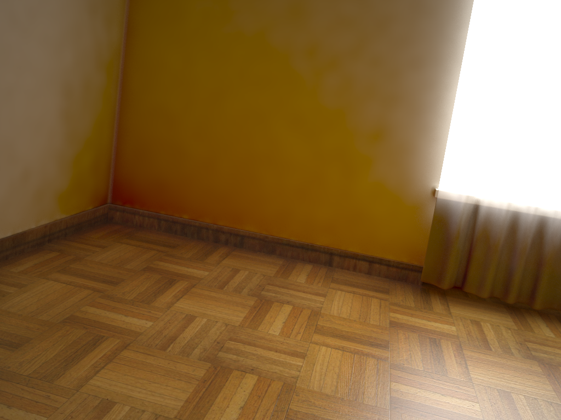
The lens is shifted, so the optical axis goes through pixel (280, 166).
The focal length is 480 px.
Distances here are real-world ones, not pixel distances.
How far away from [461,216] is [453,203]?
67mm

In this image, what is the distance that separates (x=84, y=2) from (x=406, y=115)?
5.11 feet

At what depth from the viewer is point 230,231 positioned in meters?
2.51

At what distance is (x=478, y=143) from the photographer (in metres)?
2.10

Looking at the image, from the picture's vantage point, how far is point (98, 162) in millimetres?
2493

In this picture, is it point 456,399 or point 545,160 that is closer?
point 456,399

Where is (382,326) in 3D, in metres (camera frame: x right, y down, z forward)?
(0.39, 0.61, 1.84)

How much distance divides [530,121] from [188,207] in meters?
1.68

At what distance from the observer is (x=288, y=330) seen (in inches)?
67.0

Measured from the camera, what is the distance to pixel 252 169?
2457 millimetres

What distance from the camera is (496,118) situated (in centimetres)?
214

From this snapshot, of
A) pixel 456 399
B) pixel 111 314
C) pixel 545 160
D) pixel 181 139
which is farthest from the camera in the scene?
pixel 181 139

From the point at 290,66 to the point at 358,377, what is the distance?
1449mm

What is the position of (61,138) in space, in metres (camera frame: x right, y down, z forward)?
(-0.99, -0.13, 2.17)

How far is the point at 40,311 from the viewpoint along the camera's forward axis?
1591 mm

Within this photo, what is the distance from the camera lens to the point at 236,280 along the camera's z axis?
208cm

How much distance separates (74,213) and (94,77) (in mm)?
671

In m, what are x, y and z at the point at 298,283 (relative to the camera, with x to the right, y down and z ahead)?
(0.08, 0.52, 2.14)

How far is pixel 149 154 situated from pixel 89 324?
1.17m

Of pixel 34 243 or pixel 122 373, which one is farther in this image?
pixel 34 243

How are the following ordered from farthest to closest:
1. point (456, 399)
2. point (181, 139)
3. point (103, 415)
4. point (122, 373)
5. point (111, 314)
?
1. point (181, 139)
2. point (111, 314)
3. point (456, 399)
4. point (122, 373)
5. point (103, 415)

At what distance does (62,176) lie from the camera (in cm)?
223
